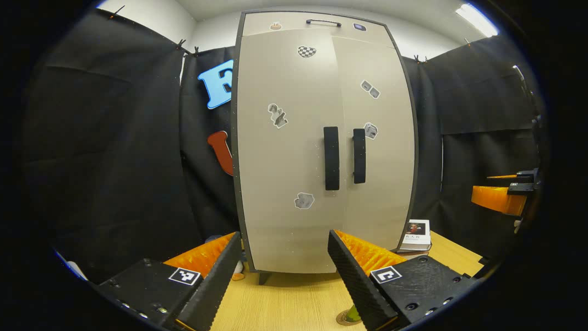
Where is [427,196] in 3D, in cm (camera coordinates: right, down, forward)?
(97.7, 26.9, 101.3)

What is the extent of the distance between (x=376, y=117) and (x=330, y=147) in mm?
155

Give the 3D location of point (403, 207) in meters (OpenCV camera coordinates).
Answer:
(0.330, 0.146, 0.449)

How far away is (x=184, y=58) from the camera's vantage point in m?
0.758

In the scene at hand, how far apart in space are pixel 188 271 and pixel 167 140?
93.9 cm

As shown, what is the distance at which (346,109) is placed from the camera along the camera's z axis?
1.238ft

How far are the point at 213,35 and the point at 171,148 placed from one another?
1.126 m

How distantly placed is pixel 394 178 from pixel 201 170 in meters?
0.970

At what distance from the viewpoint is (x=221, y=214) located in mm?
1040

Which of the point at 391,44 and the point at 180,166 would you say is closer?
the point at 391,44

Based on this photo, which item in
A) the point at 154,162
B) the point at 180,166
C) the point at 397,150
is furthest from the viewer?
the point at 180,166

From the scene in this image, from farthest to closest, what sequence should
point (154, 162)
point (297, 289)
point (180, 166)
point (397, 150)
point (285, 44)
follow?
point (180, 166), point (154, 162), point (297, 289), point (397, 150), point (285, 44)

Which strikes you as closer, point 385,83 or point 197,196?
point 385,83

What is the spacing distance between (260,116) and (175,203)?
0.804m

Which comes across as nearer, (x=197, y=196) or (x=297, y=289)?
(x=297, y=289)

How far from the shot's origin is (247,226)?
1.403 feet

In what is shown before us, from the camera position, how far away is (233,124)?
0.389m

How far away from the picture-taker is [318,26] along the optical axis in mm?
359

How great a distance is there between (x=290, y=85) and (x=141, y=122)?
2.331ft

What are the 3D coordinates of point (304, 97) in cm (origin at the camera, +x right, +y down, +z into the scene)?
(2.3, -17.0, 37.0)

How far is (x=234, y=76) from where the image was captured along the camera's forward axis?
0.370 metres

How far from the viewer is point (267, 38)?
1.138 feet

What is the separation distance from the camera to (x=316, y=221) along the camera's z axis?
419mm
